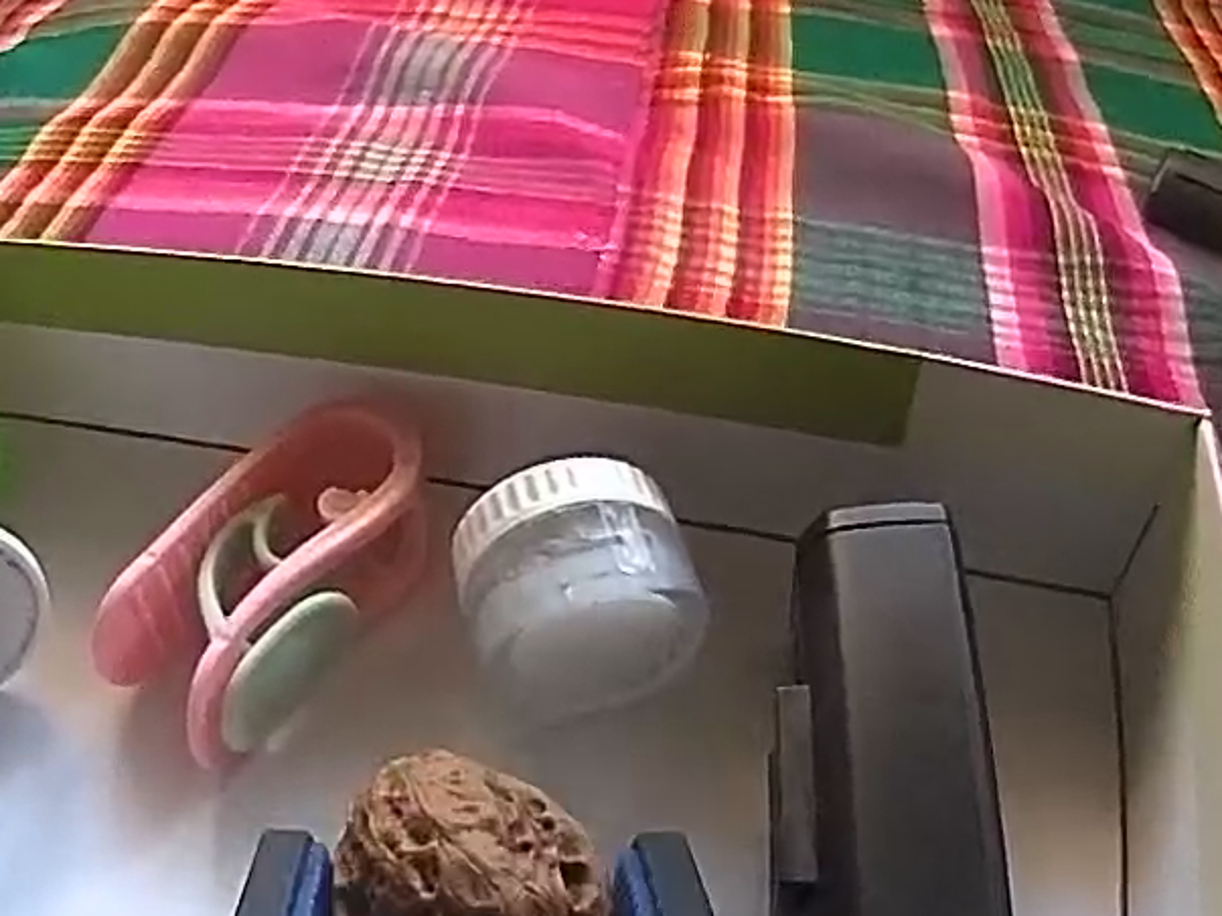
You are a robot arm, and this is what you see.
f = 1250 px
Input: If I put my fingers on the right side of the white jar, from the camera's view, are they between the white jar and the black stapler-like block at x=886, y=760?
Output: yes
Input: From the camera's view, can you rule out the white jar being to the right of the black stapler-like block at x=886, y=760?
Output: yes
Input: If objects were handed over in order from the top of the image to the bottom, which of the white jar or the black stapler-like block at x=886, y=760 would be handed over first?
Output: the white jar
